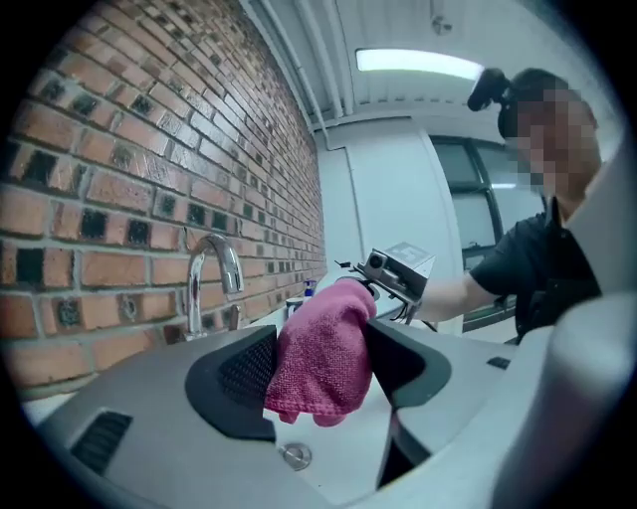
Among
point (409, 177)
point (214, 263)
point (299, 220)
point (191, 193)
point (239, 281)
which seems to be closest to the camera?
point (239, 281)

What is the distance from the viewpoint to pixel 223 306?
32.5 cm

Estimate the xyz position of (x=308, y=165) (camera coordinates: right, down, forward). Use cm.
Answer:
(-10.9, -75.9, 119.4)

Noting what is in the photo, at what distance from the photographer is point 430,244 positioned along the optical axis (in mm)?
1300

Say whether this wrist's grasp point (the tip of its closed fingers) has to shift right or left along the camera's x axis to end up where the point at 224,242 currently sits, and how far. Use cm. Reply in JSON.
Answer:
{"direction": "left", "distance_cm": 11.8}

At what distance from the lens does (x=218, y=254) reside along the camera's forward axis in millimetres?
148

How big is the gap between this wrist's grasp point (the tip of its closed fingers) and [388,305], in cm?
7.3

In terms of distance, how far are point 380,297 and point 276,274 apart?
19.74 inches

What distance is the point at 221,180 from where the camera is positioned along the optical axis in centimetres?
33.8

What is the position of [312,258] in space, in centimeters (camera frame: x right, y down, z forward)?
(-6.1, 4.8, 107.4)

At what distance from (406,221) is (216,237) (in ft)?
5.238

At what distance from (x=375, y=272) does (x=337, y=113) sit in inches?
78.49

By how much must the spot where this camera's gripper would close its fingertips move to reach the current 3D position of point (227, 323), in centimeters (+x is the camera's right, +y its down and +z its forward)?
(-24.6, 13.0, 21.6)

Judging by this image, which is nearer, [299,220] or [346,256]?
[299,220]

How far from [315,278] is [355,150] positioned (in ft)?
5.062

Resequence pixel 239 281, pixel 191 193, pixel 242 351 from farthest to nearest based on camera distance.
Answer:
pixel 191 193
pixel 239 281
pixel 242 351

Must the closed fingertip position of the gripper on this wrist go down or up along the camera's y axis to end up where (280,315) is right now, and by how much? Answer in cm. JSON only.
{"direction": "down", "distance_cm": 18.9}

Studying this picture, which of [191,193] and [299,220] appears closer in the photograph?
[191,193]

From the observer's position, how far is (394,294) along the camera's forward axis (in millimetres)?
163

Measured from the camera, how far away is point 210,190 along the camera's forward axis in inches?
12.03

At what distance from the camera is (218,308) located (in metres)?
0.309

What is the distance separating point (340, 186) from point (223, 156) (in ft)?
4.631

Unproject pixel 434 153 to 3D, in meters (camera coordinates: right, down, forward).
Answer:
(1.328, -1.156, 1.304)

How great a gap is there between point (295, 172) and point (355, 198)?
83.3 cm

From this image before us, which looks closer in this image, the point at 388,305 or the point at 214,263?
the point at 388,305

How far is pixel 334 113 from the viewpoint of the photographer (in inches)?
53.87

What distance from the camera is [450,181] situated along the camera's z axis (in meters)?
1.292
